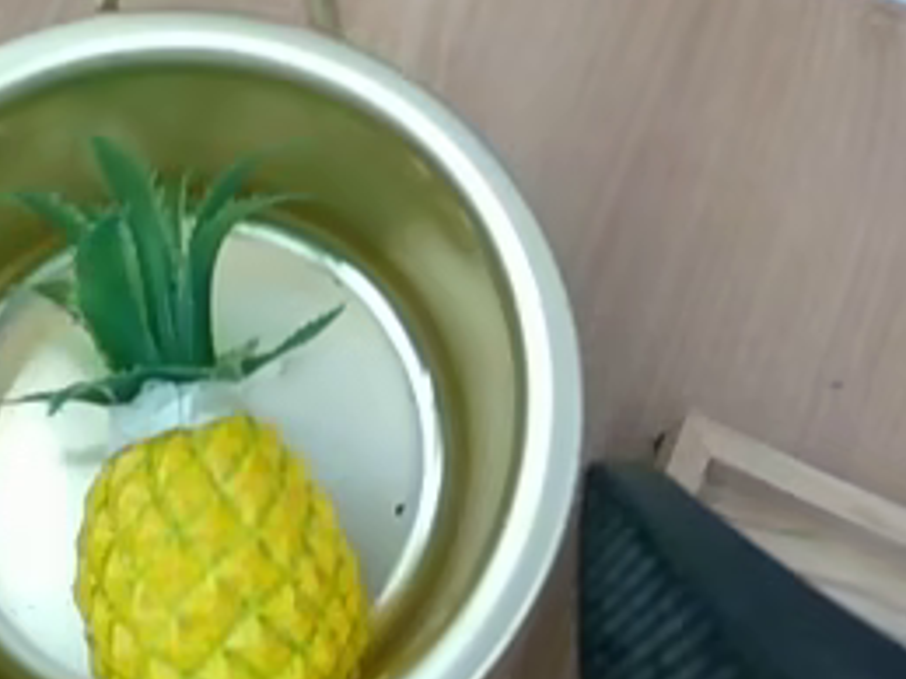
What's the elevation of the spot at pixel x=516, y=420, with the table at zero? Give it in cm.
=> It's 7.0 centimeters up.
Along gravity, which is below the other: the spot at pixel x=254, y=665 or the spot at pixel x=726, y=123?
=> The spot at pixel x=726, y=123 is lower.
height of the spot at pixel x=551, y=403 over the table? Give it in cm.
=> Its height is 7.3 centimeters.
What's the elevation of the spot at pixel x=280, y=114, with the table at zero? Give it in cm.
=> Its height is 6.0 centimeters.
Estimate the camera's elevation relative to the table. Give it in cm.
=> It's 33.7 centimeters up.
